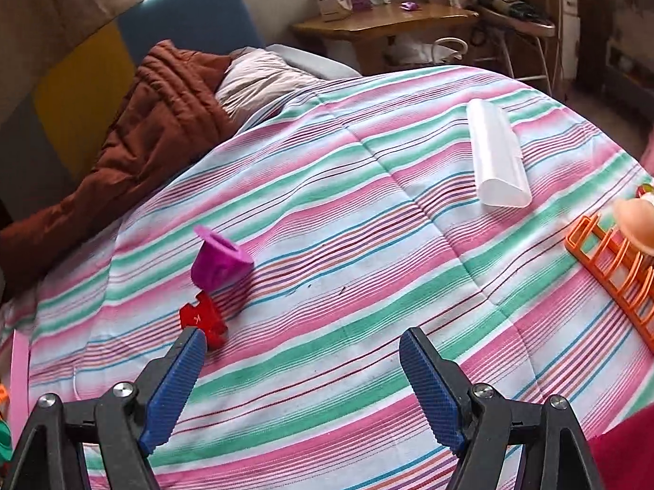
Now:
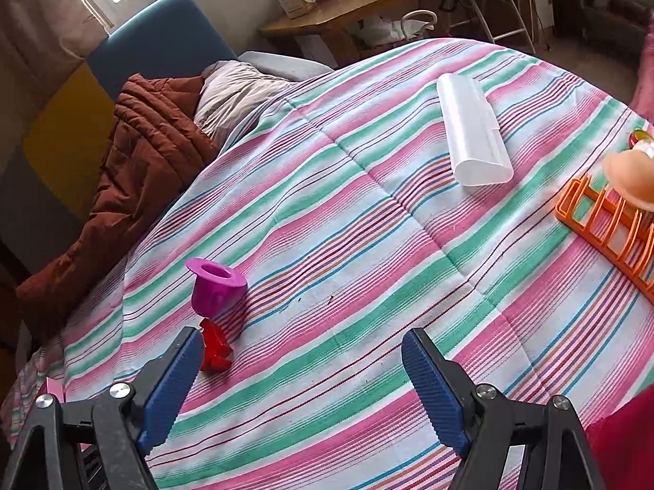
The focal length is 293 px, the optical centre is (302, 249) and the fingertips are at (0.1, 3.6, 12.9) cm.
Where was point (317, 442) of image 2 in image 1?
[312, 436]
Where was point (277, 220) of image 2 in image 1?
[293, 204]
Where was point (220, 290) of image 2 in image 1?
[226, 264]
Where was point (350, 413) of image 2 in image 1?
[352, 409]
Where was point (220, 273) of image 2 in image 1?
[228, 247]
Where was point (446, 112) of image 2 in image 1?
[474, 134]
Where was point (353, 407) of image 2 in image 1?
[357, 403]
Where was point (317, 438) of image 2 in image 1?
[313, 432]
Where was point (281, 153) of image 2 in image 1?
[304, 142]
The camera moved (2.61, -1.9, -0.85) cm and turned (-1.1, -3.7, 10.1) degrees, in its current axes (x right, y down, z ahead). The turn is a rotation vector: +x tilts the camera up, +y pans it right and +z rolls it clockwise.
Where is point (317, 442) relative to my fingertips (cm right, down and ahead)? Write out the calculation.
Match in image 1: (312, 436)
Lens distortion: too large to triangulate
Depth ≈ 16.1 cm
Right of the camera ≈ 1.0 cm
Down from the camera ≈ 12.6 cm
From the fingertips = (right, down, depth) − fingertips = (1.0, 12.6, 16.1) − (0.1, 3.6, 12.9) = (0.9, 9.0, 3.2) cm
Between the fingers? no
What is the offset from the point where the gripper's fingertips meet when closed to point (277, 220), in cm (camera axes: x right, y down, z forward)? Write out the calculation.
Match in image 1: (293, 204)
Lens distortion: small
With the camera's turn undone = (293, 204) rotated by (1.1, 3.7, -10.1) degrees = (304, 199)
Parallax in x = 304 − 277 = 27 px
Pixels from centre = 304 − 302 = 2 px
Depth = (focal length × move right − pixels from centre × move ahead) ÷ parallax = (293 × 2.61 − 2 × (-0.85)) ÷ 27 = (764.73 − (-1.7)) ÷ 27 = 766.43 ÷ 27 = 28.4 cm
Right of the camera = (x − centre x) × depth ÷ focal length = (277 − 302) × 28.4 ÷ 293 = -2.4 cm
Down from the camera = (y − centre y) × depth ÷ focal length = (220 − 249) × 28.4 ÷ 293 = -2.8 cm
From the fingertips = (right, down, depth) − fingertips = (-2.4, -2.8, 28.4) − (0.1, 3.6, 12.9) = (-2.5, -6.4, 15.5) cm
Between the fingers? no
